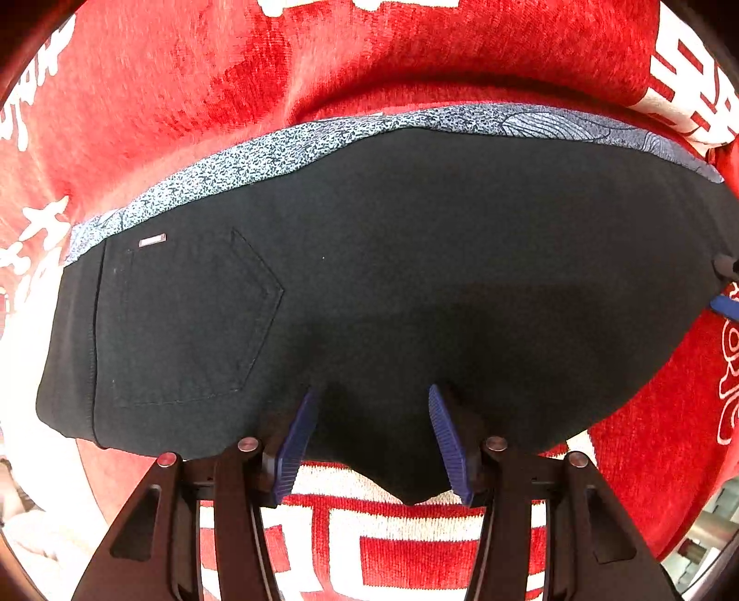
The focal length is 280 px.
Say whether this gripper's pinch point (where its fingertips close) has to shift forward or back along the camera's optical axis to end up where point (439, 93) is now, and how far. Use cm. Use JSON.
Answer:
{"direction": "forward", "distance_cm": 5.8}

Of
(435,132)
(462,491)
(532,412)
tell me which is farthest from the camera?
(435,132)

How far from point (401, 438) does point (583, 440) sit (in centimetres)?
9.5

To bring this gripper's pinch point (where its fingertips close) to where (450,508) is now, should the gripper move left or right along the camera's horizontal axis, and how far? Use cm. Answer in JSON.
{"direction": "right", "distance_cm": 3.9}

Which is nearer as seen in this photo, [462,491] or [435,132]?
[462,491]

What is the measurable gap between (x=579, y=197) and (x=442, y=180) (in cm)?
8.7

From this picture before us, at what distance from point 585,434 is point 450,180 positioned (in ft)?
0.50

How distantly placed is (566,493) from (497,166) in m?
0.16

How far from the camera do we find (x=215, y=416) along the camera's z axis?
0.12m

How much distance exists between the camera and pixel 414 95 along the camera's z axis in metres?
0.19

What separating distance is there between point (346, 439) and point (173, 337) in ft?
0.36

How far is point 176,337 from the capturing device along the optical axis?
5.20 inches

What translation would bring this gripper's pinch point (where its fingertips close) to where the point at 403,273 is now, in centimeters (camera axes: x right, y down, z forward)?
(1.4, -5.3, 0.1)

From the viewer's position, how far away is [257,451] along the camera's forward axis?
7.1 centimetres

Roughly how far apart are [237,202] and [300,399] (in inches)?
5.16

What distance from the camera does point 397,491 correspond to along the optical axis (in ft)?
0.37

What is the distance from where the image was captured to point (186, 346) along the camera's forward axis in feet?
0.43

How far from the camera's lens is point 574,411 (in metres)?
0.11

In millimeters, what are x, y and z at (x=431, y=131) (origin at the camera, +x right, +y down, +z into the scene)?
(37, -117, 153)

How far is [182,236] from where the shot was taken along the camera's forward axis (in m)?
0.15

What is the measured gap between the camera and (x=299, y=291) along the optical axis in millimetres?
136

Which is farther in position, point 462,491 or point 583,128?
point 583,128

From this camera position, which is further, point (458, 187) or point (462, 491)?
point (458, 187)

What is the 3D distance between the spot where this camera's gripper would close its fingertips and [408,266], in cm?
6.0

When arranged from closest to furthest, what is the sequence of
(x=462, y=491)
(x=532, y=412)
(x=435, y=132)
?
(x=462, y=491), (x=532, y=412), (x=435, y=132)

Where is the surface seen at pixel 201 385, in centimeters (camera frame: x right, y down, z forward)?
(-8.9, 3.7, 12.7)

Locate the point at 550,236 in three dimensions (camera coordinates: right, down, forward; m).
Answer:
(0.092, -0.041, 0.125)
